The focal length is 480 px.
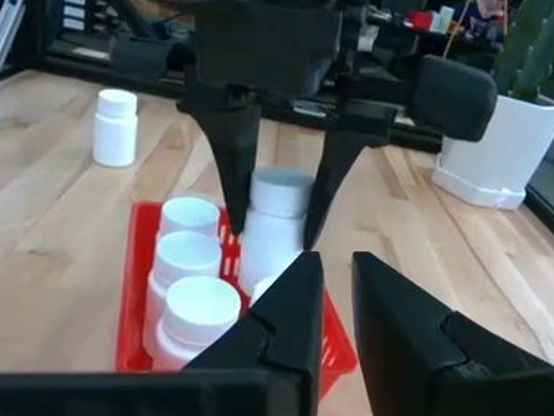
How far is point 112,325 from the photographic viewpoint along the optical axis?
0.310 meters

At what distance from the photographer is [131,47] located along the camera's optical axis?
0.239m

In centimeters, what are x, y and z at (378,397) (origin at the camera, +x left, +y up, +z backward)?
(-1.8, -3.4, -8.5)

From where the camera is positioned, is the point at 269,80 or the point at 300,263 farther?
the point at 269,80

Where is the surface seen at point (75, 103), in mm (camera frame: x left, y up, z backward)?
(265, 138, -638)

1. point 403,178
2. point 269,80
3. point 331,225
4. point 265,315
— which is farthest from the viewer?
point 403,178

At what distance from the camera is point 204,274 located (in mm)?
259

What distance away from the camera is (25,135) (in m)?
0.524

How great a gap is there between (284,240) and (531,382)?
8.68 inches

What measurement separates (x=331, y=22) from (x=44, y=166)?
0.397 metres

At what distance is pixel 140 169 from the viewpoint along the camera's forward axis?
509mm

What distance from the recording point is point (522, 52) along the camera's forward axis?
548mm

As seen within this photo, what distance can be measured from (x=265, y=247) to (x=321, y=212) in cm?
3.7

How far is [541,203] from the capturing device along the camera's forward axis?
62.3cm

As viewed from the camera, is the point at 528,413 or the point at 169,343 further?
the point at 169,343

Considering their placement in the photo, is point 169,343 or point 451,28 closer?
point 169,343

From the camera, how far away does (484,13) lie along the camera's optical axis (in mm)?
3374

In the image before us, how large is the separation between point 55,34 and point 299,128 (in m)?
0.413

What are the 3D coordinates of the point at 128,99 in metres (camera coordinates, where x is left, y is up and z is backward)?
(0.149, 0.110, -0.485)

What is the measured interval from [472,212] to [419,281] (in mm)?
210

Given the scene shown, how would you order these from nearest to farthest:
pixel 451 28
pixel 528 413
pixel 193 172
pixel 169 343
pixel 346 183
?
pixel 528 413 < pixel 169 343 < pixel 193 172 < pixel 346 183 < pixel 451 28

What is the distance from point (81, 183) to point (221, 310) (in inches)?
11.37

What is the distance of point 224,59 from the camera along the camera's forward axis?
17.8cm
